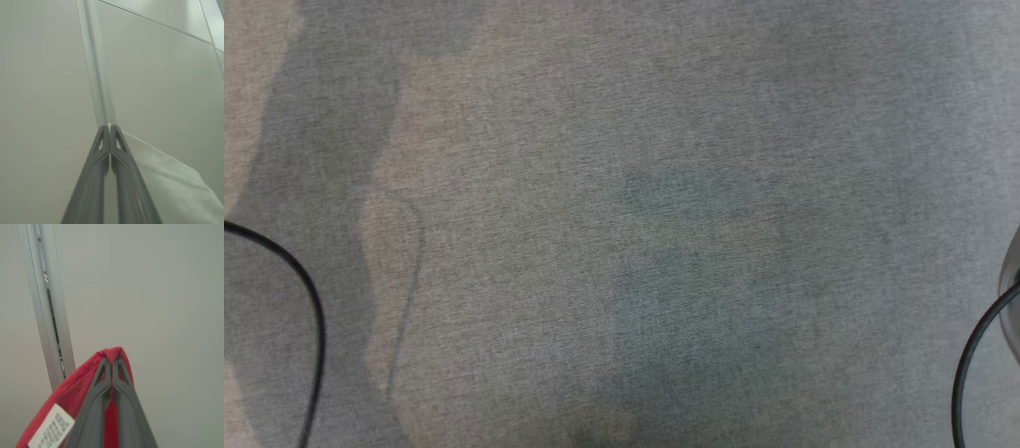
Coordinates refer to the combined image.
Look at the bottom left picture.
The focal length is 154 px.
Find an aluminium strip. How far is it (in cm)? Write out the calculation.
Pixel: (47, 317)
Edges: (33, 307), (64, 302)
Apparent span = √((64 − 33)² + (307 − 302)²) = 31 px
True span ≈ 7.4 cm
Distance from the camera = focal length × true span ÷ apparent span = 154 × 7.4 ÷ 31 = 36.8 cm
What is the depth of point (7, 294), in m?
0.351
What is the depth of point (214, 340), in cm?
40.2
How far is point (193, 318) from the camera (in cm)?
38.7
